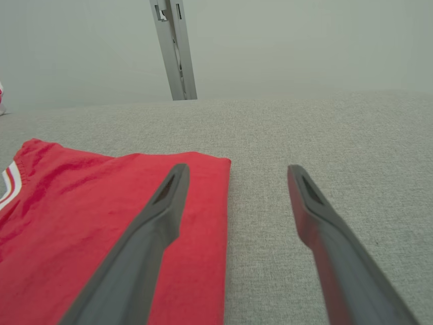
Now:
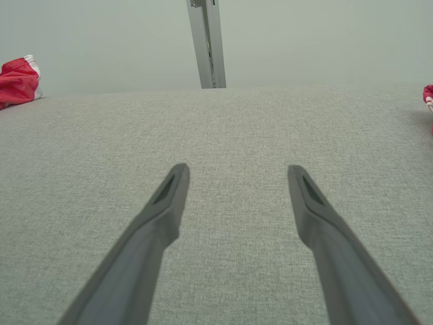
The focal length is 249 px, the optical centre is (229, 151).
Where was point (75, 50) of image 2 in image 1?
[41, 64]
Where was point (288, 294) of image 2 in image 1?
[239, 294]
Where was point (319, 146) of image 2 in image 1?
[275, 153]
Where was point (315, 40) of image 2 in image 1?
[279, 52]
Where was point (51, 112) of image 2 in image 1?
[14, 129]
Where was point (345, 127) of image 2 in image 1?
[300, 134]
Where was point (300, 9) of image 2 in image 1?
[263, 23]
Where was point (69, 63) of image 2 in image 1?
[35, 78]
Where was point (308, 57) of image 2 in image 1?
[274, 68]
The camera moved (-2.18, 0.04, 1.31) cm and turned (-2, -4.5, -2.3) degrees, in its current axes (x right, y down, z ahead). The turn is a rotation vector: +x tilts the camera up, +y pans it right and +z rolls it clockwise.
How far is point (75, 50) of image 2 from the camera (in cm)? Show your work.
Same point in image 1: (41, 64)
Lens distortion: too large to triangulate
Estimated depth ≈ 71.5 cm
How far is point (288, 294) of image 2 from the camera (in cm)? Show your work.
Same point in image 1: (239, 294)
Lens distortion: small
Corrected for the turn = (239, 294) rotated by (2, 4.5, 2.3) degrees = (253, 284)
Shift in x = 253 - 288 = -35 px
Pixels from centre = 253 - 229 = 24 px
Depth = (focal length · move right - pixels from centre · move ahead) / shift = (249 · (-2.18) - 24 · 1.31) / (-35) = (-542.82 - 31.44) / (-35) = -574.26 / (-35) = 16.4 cm
